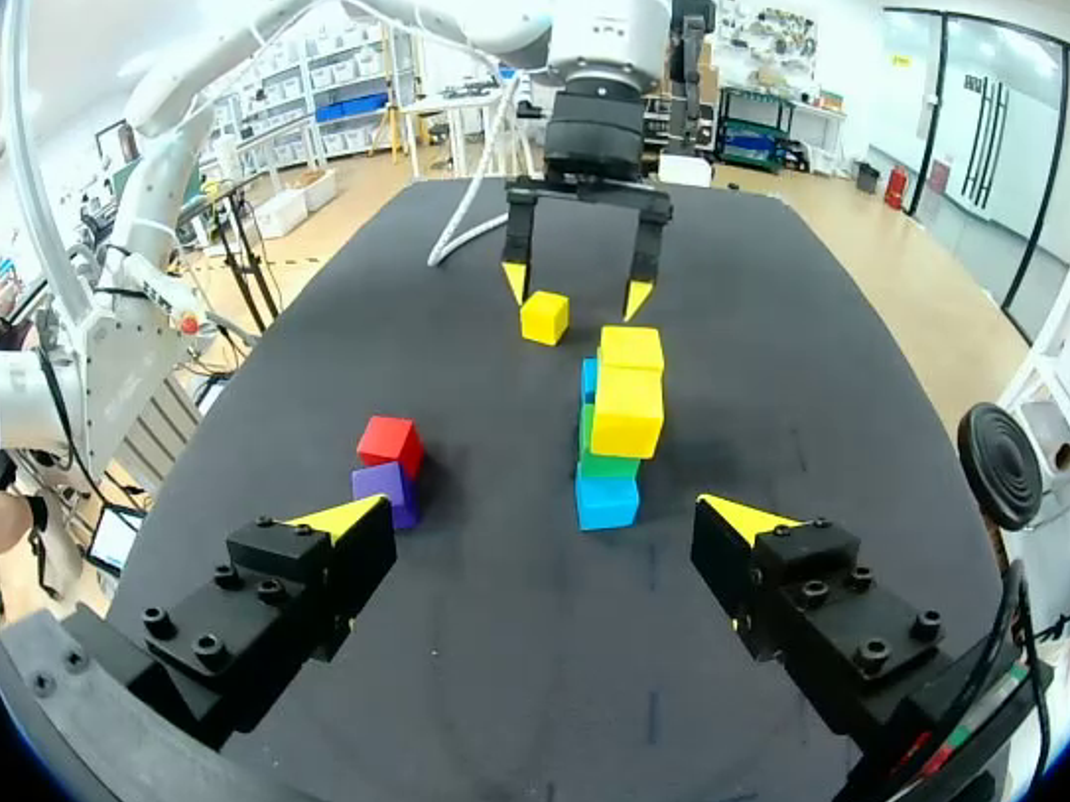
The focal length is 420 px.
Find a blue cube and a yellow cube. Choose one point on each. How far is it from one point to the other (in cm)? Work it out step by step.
Blue cube: pixel (605, 499), depth ≈ 20.9 cm
Yellow cube: pixel (542, 316), depth ≈ 33.3 cm
Offset across the image ≈ 11.3 cm
Depth offset = 33.3 − 20.9 = 12.4 cm
Straight-line distance = √(offset across the image² + depth offset²) = √(11.3² + 12.4²) = 16.8 cm
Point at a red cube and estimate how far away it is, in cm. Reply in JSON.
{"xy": [391, 440], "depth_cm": 23.6}
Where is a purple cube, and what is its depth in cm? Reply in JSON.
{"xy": [381, 479], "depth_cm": 21.4}
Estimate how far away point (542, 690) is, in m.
0.15
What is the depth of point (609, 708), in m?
0.15
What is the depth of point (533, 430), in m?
0.28
